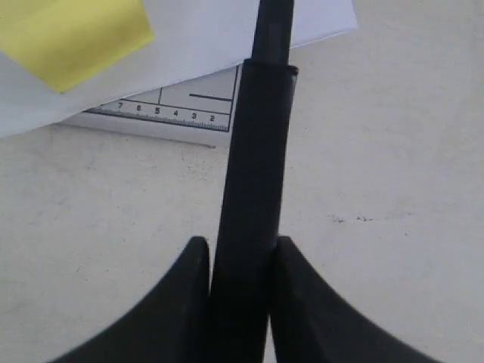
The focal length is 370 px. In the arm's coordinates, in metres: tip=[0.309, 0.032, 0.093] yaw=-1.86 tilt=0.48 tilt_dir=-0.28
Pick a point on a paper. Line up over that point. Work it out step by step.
Paper: at (64, 41)
Going straight down, the gripper lands at: (239, 264)
Offset right in the picture ≈ -0.082 m
Offset up in the picture ≈ 0.093 m
Picture right, in the arm's axes = (cos(yaw), sin(yaw)) = (cos(-1.86), sin(-1.86)) = (-0.285, -0.958)
Picture up, in the arm's axes = (-sin(yaw), cos(yaw)) = (0.958, -0.285)
Move = offset right × picture right + offset up × picture up = -0.082 × (-0.285, -0.958) + 0.093 × (0.958, -0.285) = (0.112, 0.052) m
Goal = tip + move = (0.309, 0.032) + (0.112, 0.052) = (0.421, 0.084) m
Distance to move = √(0.112² + 0.052²) = 0.123 m
Lined up to begin with (within 0.02 m)? 0.123 ≥ 0.02, so no
